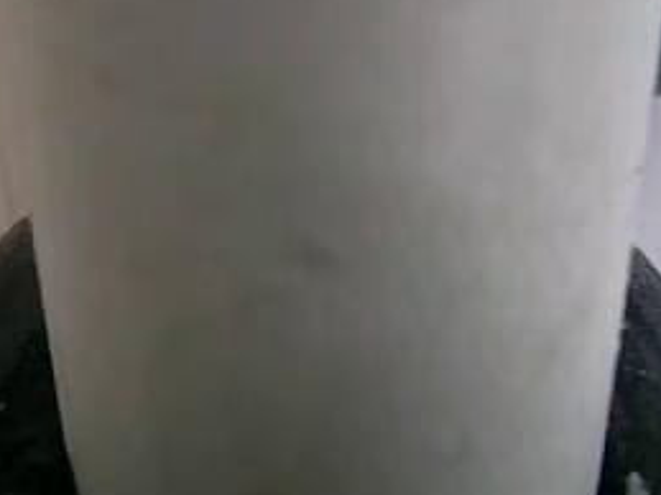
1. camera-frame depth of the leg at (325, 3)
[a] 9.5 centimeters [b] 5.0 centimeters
b
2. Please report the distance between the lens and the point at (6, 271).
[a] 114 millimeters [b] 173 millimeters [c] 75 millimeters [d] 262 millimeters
c
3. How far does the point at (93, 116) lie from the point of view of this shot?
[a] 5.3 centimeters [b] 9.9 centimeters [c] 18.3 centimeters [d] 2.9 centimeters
a
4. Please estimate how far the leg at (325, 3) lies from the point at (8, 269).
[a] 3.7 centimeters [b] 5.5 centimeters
a
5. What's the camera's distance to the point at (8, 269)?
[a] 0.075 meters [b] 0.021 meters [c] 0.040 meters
a
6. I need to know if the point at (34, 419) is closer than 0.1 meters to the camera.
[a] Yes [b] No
a
